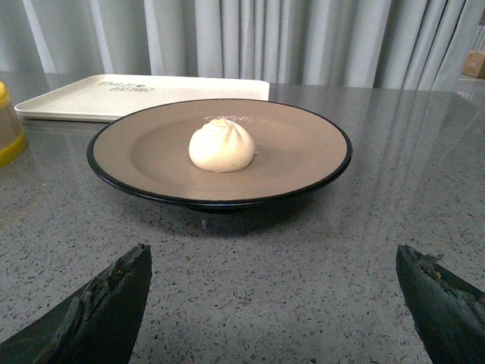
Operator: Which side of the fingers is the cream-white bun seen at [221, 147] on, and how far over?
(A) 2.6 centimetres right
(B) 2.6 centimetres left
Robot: B
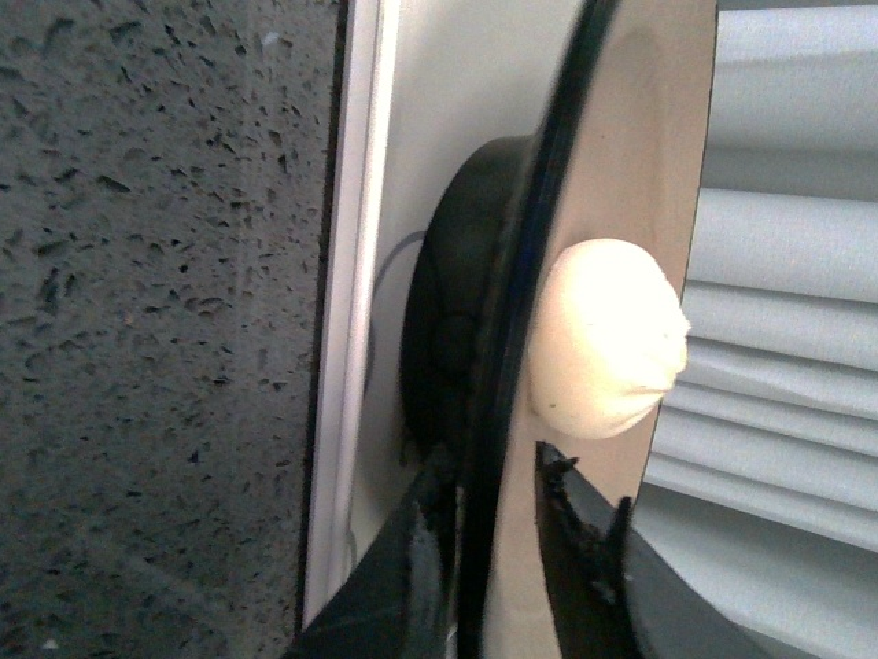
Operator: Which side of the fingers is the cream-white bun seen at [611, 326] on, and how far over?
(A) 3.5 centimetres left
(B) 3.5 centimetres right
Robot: B
